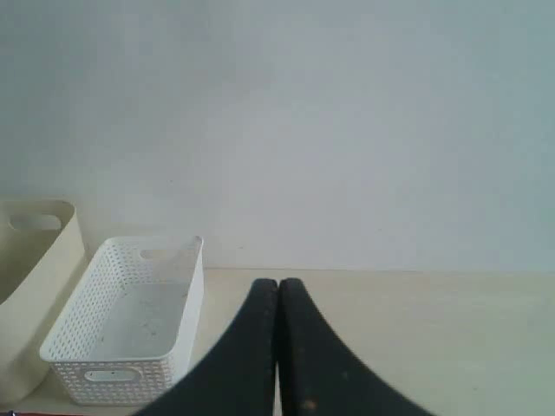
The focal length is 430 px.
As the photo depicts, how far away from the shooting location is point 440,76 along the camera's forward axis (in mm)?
510

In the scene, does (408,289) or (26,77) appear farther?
(408,289)

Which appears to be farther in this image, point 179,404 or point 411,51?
point 411,51

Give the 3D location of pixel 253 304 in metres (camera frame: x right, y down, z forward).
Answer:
(-0.005, 0.026, 0.098)

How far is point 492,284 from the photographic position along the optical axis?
2.076ft

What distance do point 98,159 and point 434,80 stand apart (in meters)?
0.46

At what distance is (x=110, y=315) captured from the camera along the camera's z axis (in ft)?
1.99

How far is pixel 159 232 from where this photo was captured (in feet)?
2.17

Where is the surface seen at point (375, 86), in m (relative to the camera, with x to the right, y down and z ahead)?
(0.120, -0.128, 0.521)

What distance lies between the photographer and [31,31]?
20.38 inches

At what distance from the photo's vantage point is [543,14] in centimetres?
46.9

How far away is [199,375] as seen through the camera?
71mm

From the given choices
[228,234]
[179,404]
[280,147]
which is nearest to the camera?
[179,404]

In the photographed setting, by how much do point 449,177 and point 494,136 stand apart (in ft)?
0.24

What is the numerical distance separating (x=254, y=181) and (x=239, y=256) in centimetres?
14.1

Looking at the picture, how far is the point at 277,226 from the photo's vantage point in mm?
640

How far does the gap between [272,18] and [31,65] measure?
0.31 metres
